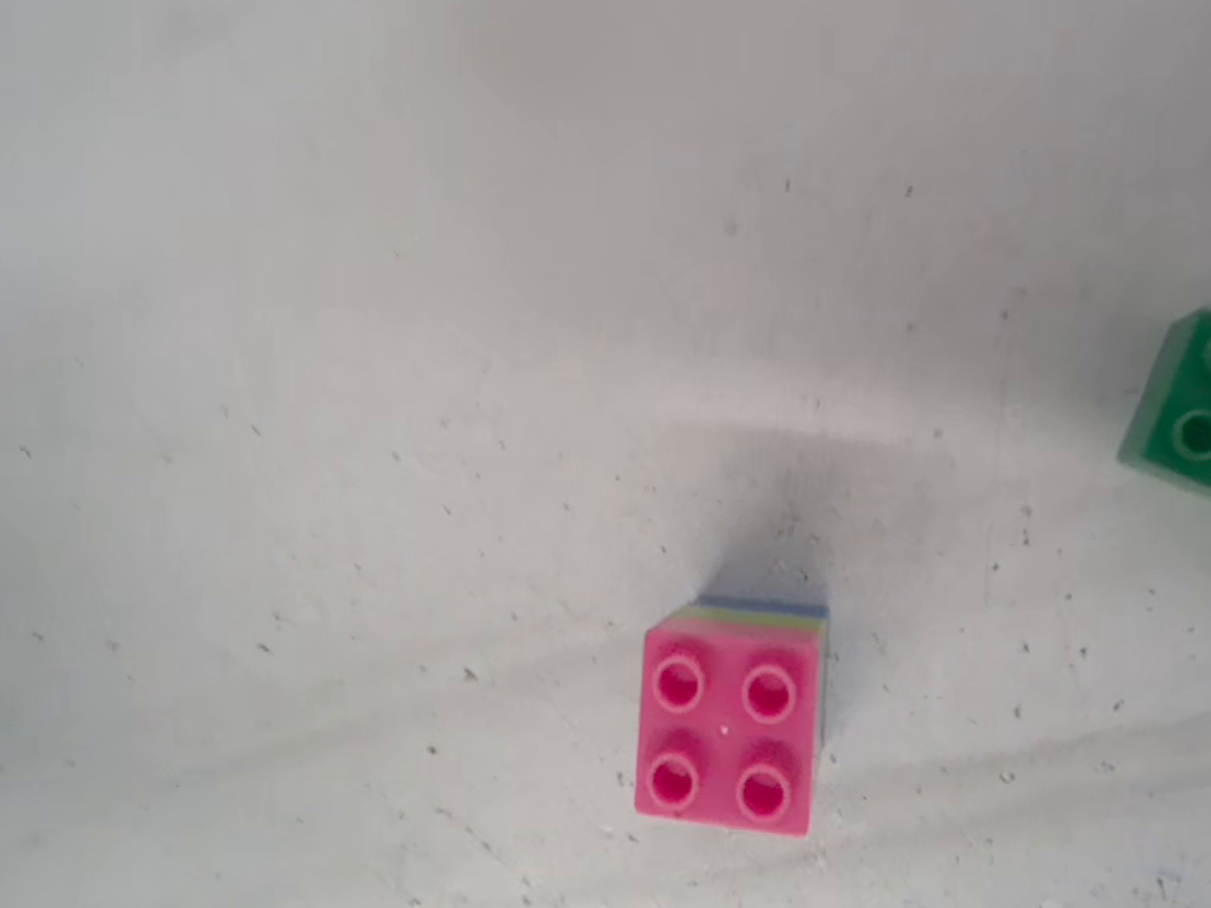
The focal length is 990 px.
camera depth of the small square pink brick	7 inches
